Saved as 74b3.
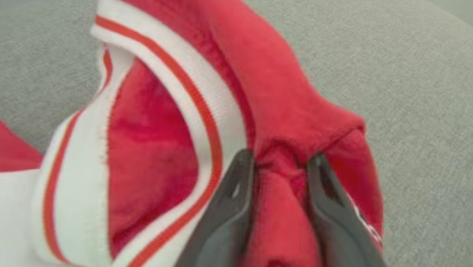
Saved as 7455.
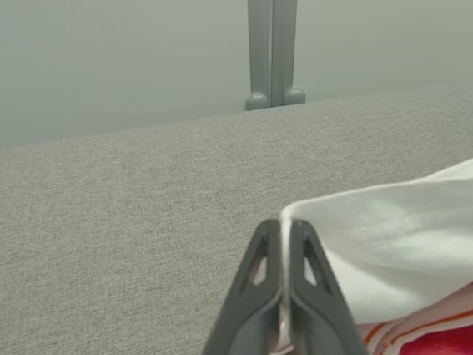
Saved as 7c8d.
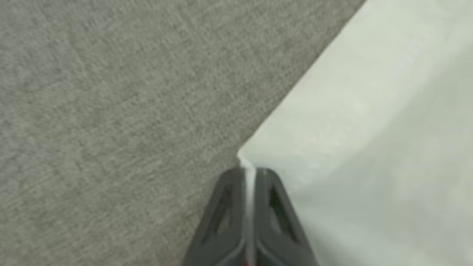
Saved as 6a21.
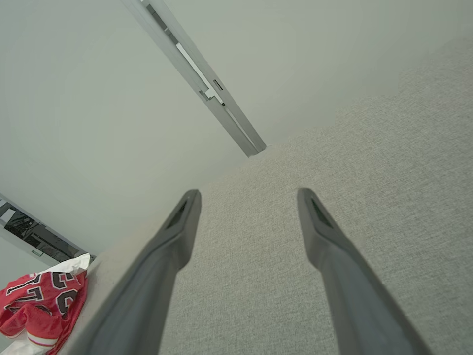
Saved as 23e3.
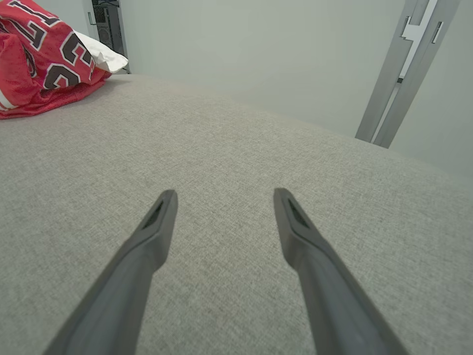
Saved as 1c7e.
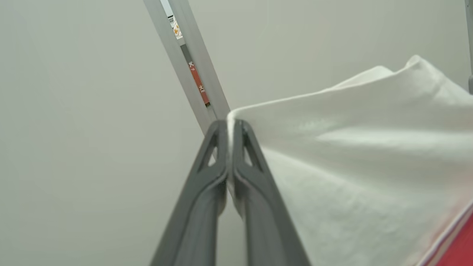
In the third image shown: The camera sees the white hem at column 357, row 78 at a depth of 10.3 centimeters.
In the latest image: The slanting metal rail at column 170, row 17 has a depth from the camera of 56.8 centimeters.
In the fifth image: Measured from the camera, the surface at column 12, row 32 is 25.8 centimeters away.
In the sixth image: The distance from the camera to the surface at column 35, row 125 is 50.0 centimeters.
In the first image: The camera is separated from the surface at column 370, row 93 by 23.8 centimeters.
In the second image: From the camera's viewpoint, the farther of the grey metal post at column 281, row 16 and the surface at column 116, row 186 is the grey metal post at column 281, row 16.
